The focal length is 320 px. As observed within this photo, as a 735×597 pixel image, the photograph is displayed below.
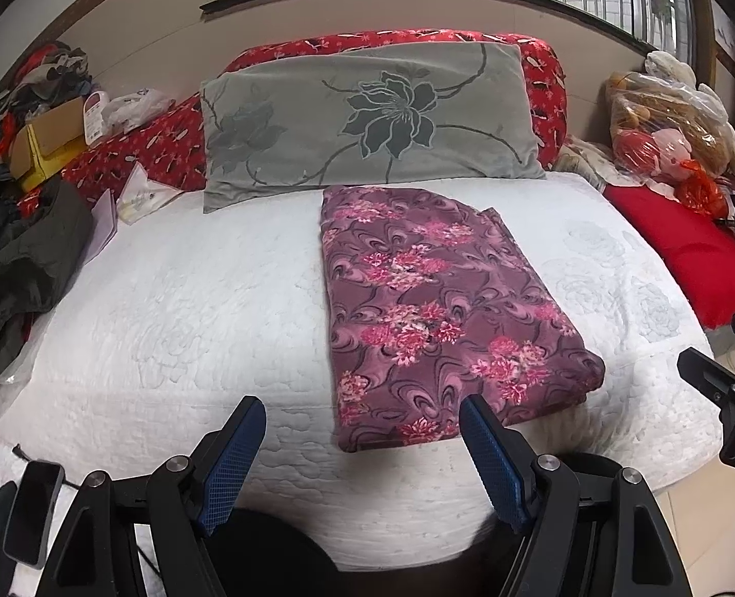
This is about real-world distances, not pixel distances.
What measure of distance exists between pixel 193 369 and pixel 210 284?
15.1 centimetres

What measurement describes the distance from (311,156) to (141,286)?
16.40 inches

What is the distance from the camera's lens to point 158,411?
0.997 feet

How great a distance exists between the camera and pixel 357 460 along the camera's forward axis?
0.916 feet

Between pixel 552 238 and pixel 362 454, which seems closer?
pixel 362 454

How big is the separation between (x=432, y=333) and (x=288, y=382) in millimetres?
160

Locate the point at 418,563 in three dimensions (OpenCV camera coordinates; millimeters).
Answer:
(61, 298, 262)

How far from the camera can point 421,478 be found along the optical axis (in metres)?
0.270

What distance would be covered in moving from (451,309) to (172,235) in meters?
0.586

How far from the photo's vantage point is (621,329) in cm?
31.9

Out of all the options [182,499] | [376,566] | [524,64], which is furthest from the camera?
[524,64]

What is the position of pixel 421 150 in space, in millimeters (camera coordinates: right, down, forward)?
(114, -312, 611)

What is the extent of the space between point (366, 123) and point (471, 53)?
29.6 cm

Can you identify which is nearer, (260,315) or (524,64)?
(260,315)

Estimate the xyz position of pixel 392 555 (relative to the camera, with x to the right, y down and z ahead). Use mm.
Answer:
(29, 278, 261)

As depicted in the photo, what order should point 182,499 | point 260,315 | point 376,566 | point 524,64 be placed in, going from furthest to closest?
1. point 524,64
2. point 260,315
3. point 376,566
4. point 182,499

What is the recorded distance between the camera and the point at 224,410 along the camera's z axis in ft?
1.005

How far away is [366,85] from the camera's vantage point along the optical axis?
0.559 meters

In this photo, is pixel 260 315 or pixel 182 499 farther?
pixel 260 315

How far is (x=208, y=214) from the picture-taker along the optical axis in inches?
24.10

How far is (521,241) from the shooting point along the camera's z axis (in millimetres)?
457

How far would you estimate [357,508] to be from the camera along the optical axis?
0.266 metres

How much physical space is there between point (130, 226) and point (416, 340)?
831 millimetres
